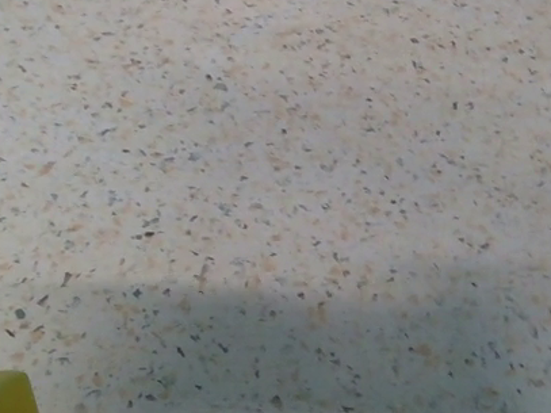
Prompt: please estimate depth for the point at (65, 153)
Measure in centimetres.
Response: 18.4 cm from the camera.

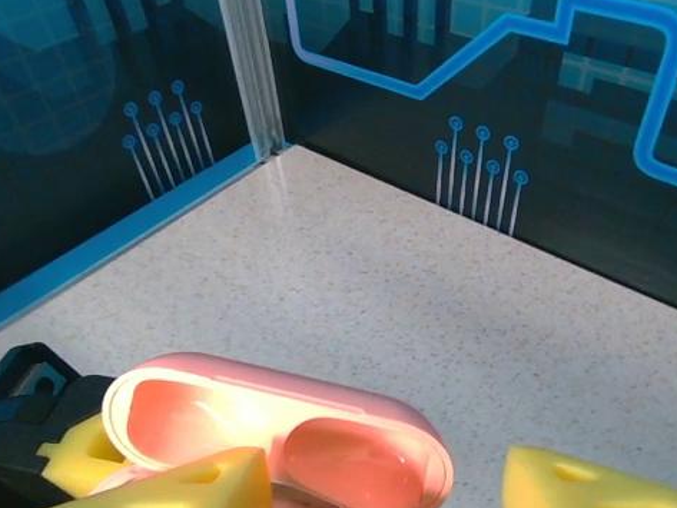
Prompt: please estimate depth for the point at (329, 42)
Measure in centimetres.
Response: 73.4 cm from the camera.

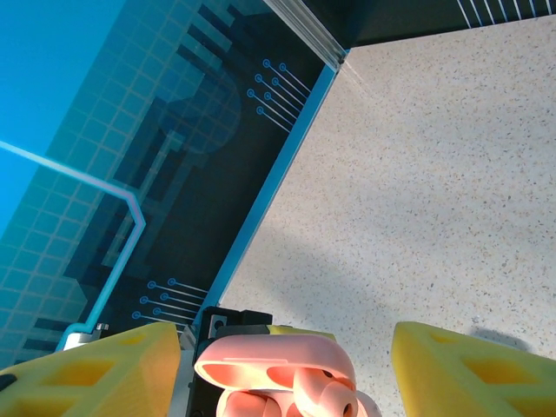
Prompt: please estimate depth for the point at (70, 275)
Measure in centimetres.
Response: 63.4 cm from the camera.

